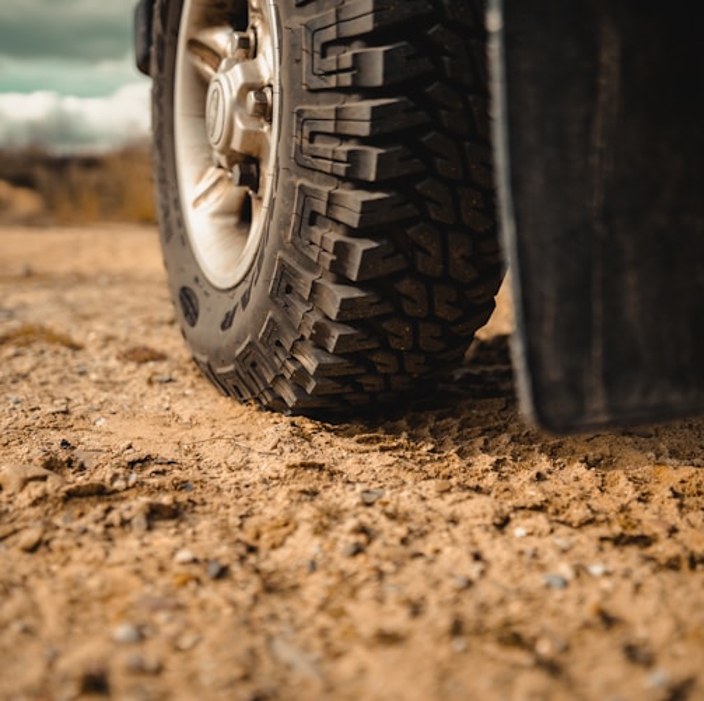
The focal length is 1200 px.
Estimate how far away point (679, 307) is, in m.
1.015
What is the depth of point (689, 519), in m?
1.151
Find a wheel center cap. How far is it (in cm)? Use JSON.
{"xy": [216, 112], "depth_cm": 144.6}
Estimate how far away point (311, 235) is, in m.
1.243
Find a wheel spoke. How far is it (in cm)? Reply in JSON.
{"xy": [219, 193], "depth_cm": 159.1}
